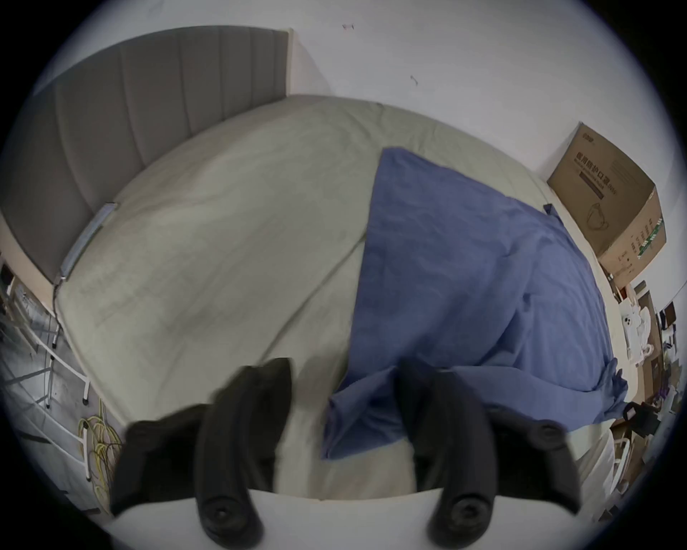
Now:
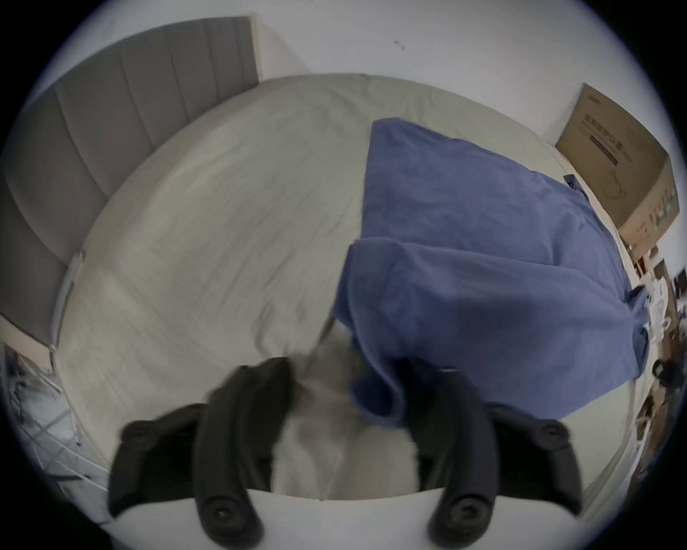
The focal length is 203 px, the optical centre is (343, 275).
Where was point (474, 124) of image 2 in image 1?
[466, 157]
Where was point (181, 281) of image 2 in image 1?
[235, 233]
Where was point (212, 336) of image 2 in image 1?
[262, 267]
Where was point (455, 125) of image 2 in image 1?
[448, 157]
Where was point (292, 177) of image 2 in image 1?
[322, 180]
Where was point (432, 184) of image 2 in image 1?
[421, 198]
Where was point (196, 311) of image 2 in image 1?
[249, 252]
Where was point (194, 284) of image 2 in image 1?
[247, 235]
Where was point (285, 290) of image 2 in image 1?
[319, 245]
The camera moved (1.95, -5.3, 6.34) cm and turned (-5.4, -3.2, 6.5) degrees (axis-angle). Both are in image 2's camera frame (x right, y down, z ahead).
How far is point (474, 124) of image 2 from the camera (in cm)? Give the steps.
In image 1: (466, 157)
Lens distortion: too large to triangulate
Depth: about 31.2 cm
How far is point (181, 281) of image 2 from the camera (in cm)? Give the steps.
In image 1: (235, 233)
Lens distortion: too large to triangulate
Depth: about 12.3 cm
